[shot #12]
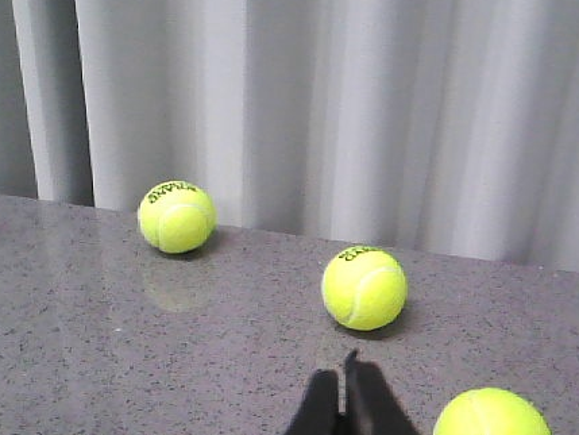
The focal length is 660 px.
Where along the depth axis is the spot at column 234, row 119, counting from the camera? 64.6cm
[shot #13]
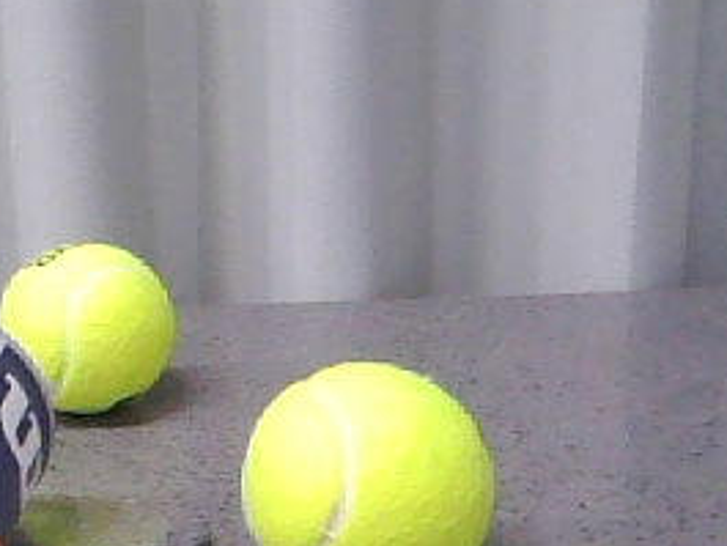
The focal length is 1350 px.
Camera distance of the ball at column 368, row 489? 33.7cm
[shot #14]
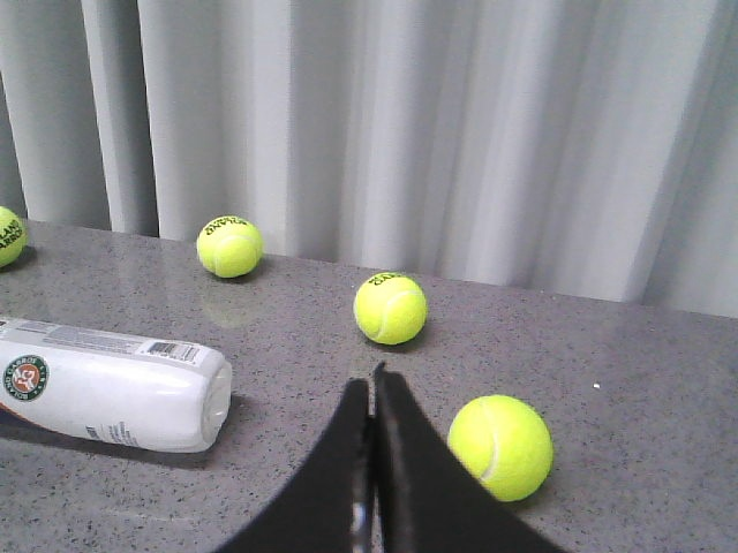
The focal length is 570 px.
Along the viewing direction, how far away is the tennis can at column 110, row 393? 36.2cm
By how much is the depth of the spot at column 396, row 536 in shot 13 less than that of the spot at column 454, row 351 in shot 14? 19.3cm
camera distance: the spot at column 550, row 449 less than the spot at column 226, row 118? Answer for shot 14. yes
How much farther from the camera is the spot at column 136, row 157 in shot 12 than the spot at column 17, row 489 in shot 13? 35.5cm
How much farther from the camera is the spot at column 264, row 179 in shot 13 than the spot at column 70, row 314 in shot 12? 14.8cm
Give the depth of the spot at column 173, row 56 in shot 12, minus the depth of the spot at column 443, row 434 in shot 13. 32.4cm
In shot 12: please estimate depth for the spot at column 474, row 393 37.2cm
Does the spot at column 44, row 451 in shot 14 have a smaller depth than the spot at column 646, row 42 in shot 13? yes
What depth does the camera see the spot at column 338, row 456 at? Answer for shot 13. 34.0cm
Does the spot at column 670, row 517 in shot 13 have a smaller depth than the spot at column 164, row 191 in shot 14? yes
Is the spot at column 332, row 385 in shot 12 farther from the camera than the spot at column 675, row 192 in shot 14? no
